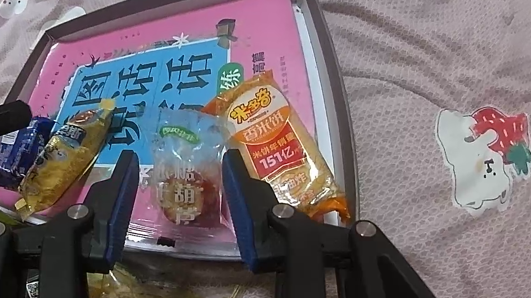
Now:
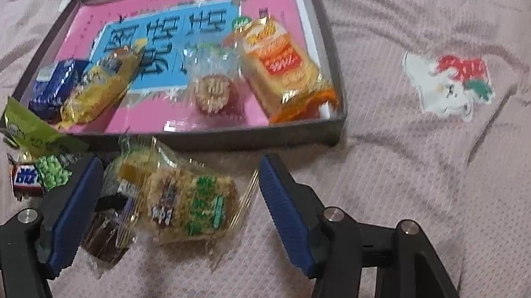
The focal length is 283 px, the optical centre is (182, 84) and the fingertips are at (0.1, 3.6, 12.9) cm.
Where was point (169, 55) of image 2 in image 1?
[141, 118]
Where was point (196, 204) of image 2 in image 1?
out of view
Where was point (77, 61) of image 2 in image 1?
[41, 123]
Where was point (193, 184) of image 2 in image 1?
out of view
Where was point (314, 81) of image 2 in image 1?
[319, 188]
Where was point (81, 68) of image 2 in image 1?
[47, 129]
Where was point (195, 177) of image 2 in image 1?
out of view
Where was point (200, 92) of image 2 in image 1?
[165, 201]
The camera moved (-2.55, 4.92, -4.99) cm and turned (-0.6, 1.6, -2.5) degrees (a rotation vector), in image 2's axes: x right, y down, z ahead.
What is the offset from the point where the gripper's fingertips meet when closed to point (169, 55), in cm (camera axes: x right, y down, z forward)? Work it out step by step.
In image 1: (141, 118)
Lens distortion: small
Corrected for the turn = (141, 118) rotated by (0.6, -1.6, 2.5) degrees = (132, 113)
Disparity in y = 113 - 55 = 58 px
Pixels from centre = 113 - 84 = 29 px
Depth = (focal length * move down - pixels from centre * move ahead) / disparity = (283 * 4.92 - 29 * (-4.99)) / 58 = (1392.36 - (-144.71)) / 58 = 1537.07 / 58 = 26.5 cm
Right of the camera = (x - centre x) * depth / focal length = (169 - 182) * 26.5 / 283 = -1.2 cm
Down from the camera = (y - centre y) * depth / focal length = (55 - 84) * 26.5 / 283 = -2.7 cm
Offset = (right, down, depth) - fingertips = (-1.2, -2.7, 26.5) - (0.1, 3.6, 12.9) = (-1.3, -6.3, 13.6) cm
If I closed now, would that point be between the fingertips? no
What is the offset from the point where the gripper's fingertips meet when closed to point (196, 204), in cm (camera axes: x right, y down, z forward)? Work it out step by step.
In image 1: out of view, so can't triangulate
Estimated depth: about 13.7 cm
Right of the camera: about 0.7 cm
Down from the camera: about 6.2 cm
Offset = (right, down, depth) - fingertips = (0.7, 6.2, 13.7) - (0.1, 3.6, 12.9) = (0.6, 2.6, 0.8) cm
If I closed now, would that point be between the fingertips? no
